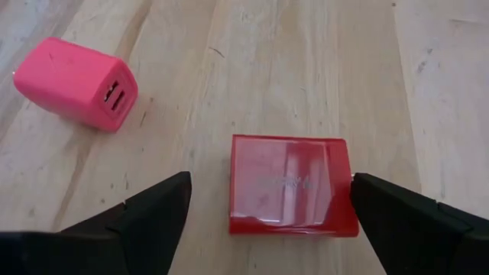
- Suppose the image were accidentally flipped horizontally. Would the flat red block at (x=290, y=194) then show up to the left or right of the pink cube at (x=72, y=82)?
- Left
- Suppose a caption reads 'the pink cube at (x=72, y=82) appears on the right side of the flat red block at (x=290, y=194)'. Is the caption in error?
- Yes
